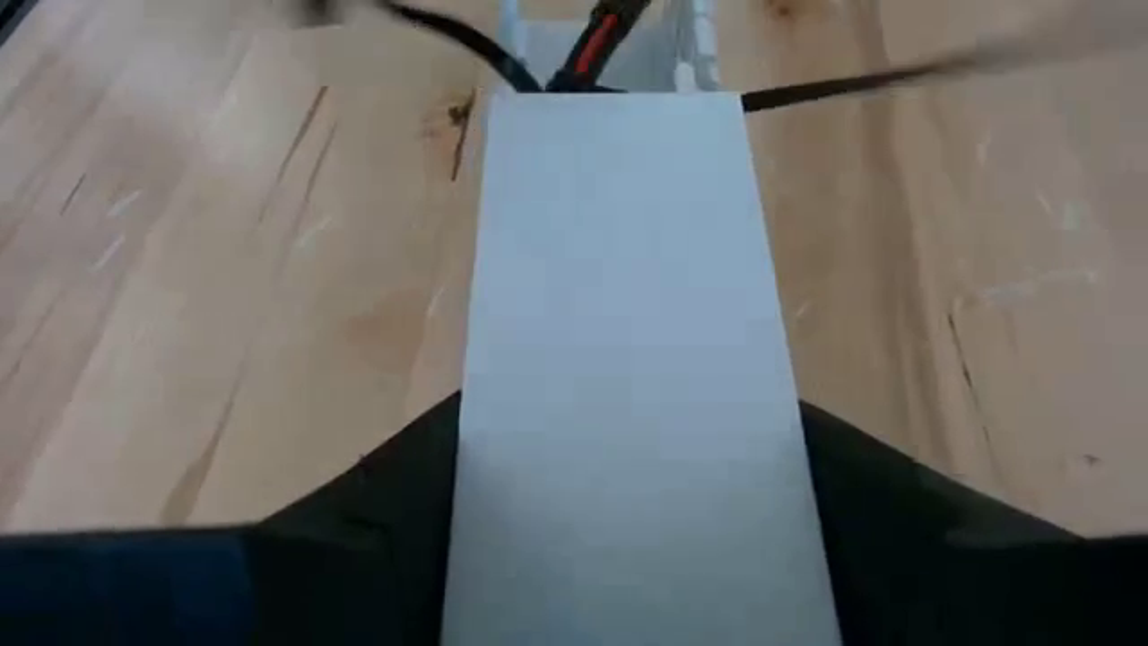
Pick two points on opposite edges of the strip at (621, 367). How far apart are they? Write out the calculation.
Real size ~ 4.5 cm
Endpoints: (465, 367), (791, 367)
Apparent size = 791 - 465 = 326 px
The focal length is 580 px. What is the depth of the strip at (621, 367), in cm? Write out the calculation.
Depth = focal length * real size / apparent size = 580 * 4.5 / 326 = 8.0 cm
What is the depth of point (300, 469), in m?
0.13
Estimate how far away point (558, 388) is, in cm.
7.8
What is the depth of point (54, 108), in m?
0.18
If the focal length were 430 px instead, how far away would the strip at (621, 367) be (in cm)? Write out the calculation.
Depth = focal length * real size / apparent size = 430 * 4.5 / 326 = 5.9 cm
